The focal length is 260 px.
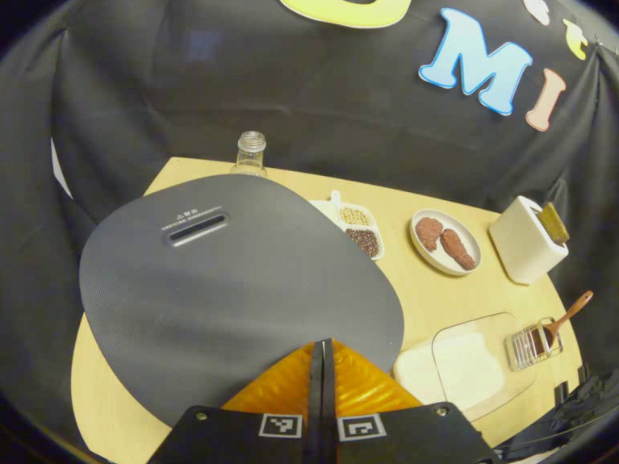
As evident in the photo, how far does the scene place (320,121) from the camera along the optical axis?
0.582 m

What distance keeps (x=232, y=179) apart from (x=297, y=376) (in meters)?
0.188

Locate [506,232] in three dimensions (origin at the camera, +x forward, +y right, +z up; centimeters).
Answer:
(60.9, 58.6, 0.1)

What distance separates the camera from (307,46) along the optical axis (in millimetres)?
432

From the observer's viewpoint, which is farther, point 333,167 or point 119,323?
point 333,167

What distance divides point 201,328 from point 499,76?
872 mm

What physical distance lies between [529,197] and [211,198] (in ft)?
3.889

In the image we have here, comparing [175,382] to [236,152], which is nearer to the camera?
[175,382]

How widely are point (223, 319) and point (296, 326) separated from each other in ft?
0.151

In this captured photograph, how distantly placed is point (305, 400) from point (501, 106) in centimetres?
87.6

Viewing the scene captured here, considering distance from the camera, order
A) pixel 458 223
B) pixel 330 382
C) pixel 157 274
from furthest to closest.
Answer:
1. pixel 458 223
2. pixel 157 274
3. pixel 330 382

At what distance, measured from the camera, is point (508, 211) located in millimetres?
611

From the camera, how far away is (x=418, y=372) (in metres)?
0.312

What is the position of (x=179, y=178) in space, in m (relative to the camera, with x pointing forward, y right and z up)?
(0.582, -0.329, 0.152)

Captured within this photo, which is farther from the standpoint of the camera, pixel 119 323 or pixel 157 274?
pixel 157 274

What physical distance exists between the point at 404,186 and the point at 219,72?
637mm

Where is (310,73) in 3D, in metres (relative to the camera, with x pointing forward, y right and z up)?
(0.486, -0.004, 0.408)

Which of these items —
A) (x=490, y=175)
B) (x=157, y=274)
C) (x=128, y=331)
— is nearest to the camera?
(x=128, y=331)

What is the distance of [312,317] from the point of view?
6.26 inches

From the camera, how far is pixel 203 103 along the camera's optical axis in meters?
0.516

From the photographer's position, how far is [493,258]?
606 mm

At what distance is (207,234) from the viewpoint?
18.0cm

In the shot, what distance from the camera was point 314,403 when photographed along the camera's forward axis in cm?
8.3
